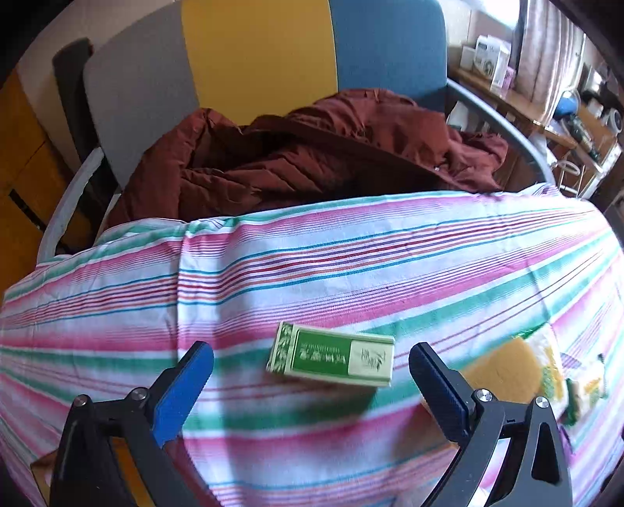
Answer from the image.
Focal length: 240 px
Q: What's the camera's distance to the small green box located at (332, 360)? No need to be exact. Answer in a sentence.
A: In this image, the depth of the small green box located at (332, 360) is roughly 129 millimetres.
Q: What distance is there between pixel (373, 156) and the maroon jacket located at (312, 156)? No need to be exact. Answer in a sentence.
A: The maroon jacket located at (312, 156) lies at a distance from pixel (373, 156) of about 76 millimetres.
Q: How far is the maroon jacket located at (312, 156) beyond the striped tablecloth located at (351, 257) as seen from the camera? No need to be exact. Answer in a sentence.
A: The depth gap between the striped tablecloth located at (351, 257) and the farther maroon jacket located at (312, 156) is 76 millimetres.
